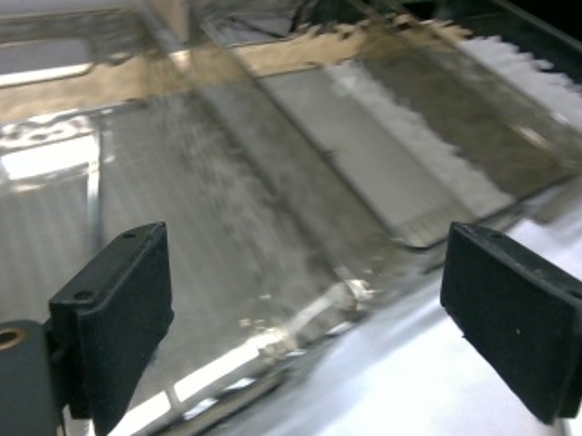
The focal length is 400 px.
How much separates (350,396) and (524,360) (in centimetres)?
14.8

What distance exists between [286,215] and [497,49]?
405mm

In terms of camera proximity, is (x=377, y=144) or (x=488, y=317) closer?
(x=488, y=317)

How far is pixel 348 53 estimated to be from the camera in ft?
1.249

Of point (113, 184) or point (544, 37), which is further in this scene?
point (544, 37)

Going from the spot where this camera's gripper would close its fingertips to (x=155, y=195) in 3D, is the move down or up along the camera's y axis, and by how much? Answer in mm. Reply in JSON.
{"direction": "up", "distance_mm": 23}

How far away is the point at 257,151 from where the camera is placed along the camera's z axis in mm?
270

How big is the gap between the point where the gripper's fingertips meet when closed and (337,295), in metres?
0.063

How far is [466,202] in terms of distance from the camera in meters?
0.319

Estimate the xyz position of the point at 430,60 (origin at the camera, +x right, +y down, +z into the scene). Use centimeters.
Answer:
(10.8, -12.2, 30.9)

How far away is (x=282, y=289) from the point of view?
0.214m

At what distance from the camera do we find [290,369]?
14.5 centimetres

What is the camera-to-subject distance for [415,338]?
237 mm

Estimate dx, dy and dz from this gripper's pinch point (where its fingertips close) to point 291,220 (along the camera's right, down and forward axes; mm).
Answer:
(-5, -6, 67)

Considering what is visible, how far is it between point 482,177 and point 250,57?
0.227 meters

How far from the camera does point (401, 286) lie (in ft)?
0.718

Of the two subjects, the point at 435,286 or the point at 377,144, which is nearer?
the point at 435,286

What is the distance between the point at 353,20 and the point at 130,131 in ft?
0.746

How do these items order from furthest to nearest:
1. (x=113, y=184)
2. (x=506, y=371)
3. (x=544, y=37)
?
(x=544, y=37) > (x=113, y=184) > (x=506, y=371)

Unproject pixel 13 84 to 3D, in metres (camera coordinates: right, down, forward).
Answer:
(-0.191, -0.092, 0.263)

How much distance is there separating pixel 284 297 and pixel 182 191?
0.107 metres

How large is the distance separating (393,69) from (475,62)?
0.064 metres

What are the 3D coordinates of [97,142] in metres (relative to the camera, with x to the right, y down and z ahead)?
(-0.141, -0.055, 0.282)

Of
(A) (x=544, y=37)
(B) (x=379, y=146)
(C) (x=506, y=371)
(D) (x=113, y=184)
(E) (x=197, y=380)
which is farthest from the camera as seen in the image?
(A) (x=544, y=37)

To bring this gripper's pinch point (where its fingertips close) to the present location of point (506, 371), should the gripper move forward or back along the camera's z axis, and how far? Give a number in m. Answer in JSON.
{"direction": "back", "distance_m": 0.033}

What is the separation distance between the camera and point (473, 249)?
0.290ft

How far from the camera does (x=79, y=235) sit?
0.231 m
